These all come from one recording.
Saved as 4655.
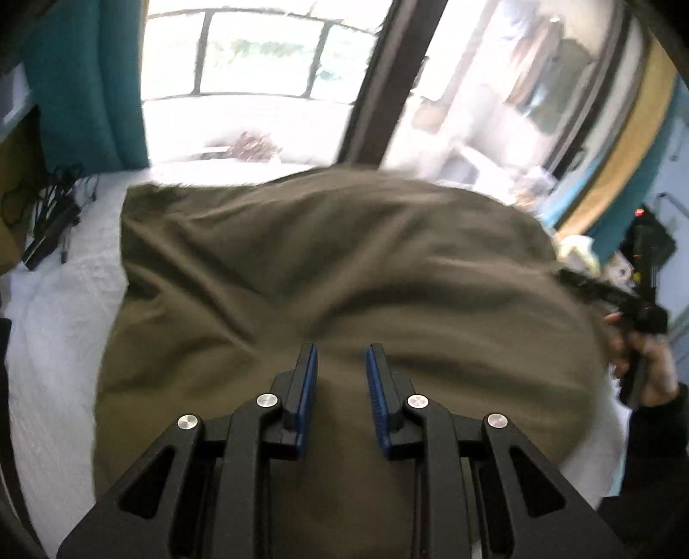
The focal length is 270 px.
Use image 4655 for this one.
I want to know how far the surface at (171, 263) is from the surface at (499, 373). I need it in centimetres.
Roughly 20.0 cm in a straight line.
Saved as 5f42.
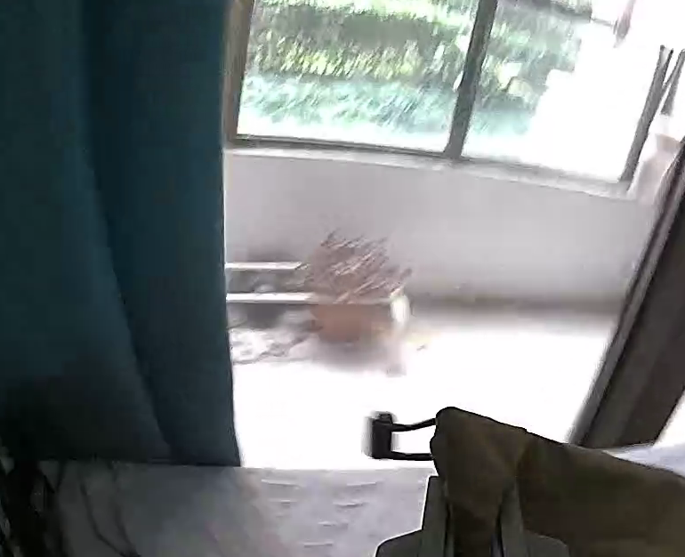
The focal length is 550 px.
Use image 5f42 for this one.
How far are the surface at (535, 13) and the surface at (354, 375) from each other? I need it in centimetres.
About 124.7 cm, straight-line.
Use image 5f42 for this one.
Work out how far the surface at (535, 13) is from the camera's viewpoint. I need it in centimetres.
153.3 cm.
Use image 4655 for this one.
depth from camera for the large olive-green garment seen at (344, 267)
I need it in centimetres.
15.4 cm.
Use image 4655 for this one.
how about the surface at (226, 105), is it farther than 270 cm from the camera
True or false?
False.
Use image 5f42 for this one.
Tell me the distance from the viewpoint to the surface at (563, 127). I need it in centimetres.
The camera is 173.6 cm from the surface at (563, 127).
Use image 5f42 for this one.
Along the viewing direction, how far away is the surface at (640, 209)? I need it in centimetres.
About 176.5 cm.
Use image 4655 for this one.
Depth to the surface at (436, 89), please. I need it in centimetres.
Maybe 150.0 cm.
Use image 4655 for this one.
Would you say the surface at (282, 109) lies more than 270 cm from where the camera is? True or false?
False.
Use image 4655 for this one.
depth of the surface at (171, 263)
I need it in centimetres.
Approximately 12.9 cm.
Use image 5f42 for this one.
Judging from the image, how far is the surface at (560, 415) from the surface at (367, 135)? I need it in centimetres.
~101.4 cm
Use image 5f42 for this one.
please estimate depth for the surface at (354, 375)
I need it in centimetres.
I'd say 144.0 cm.
